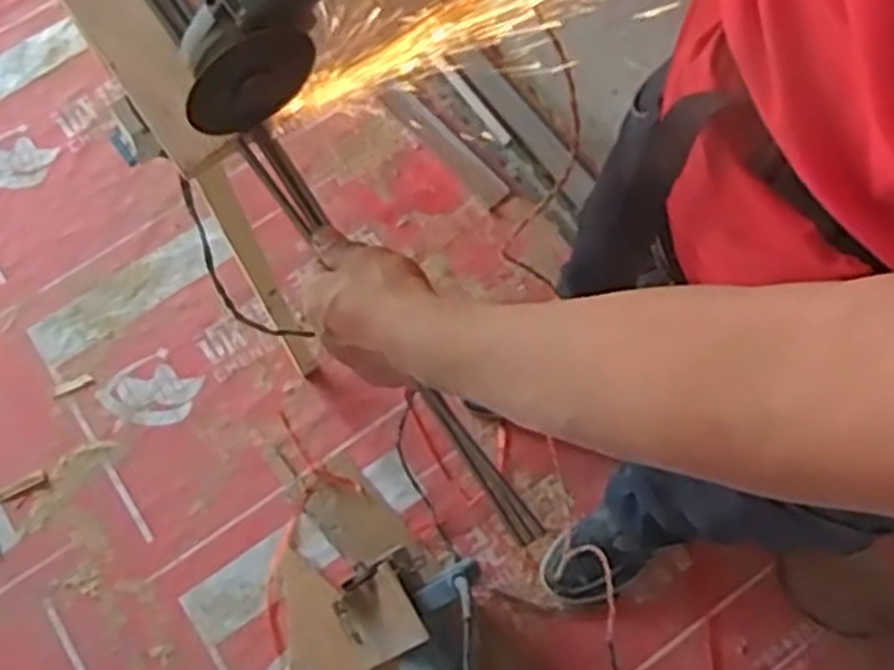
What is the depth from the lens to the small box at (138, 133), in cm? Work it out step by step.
Opposite edges: (113, 101), (153, 160)
Actual size parallel to the image plane ≈ 5.6 cm
Size in the image = √((153 - 113)² + (160 - 101)²) = 71 px
Focal length ≈ 900 px
Depth = focal length × actual size / size in the image = 900 × 5.6 / 71 = 71.0 cm
